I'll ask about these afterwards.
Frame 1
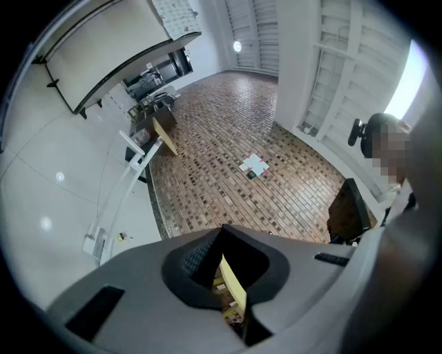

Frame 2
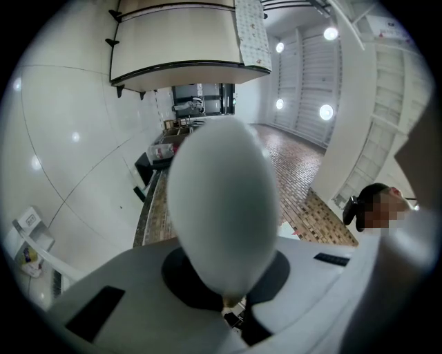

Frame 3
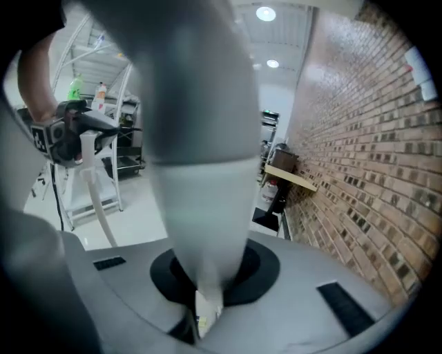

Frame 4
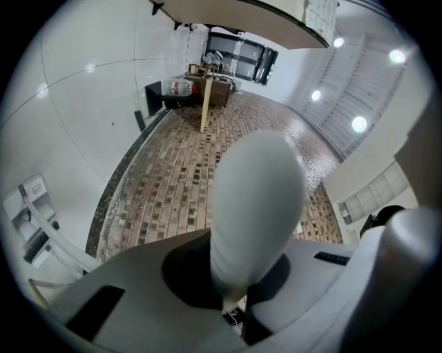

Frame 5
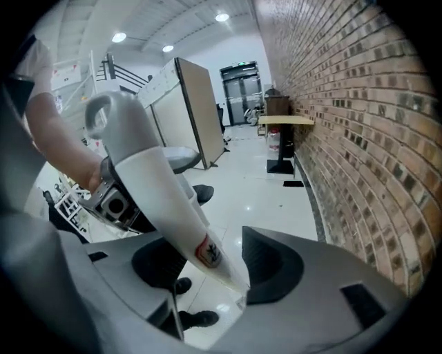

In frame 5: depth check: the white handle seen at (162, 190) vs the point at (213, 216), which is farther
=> I'd go with the point at (213, 216).
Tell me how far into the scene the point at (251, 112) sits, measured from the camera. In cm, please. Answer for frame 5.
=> It's roughly 436cm from the lens.
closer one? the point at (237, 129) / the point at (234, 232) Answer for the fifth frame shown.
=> the point at (234, 232)
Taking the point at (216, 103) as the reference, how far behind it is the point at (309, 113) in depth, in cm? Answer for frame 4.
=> Roughly 246cm.
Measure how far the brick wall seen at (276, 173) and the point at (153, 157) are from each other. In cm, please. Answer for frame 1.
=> My estimate is 219cm.
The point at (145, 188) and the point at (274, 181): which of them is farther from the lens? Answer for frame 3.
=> The point at (274, 181).
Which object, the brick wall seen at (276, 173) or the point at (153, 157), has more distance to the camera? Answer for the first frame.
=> The point at (153, 157) sits farther back.
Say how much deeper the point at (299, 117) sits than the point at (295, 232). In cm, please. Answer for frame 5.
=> Approximately 39cm.
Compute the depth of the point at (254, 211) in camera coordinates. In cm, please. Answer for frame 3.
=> I'd estimate 148cm.
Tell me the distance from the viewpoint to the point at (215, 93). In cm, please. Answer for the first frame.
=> Maybe 280cm.
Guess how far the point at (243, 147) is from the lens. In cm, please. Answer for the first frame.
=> Depth: 149cm.
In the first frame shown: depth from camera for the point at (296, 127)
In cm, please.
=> Looks like 147cm.
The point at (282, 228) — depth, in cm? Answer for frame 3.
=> Its depth is about 122cm.
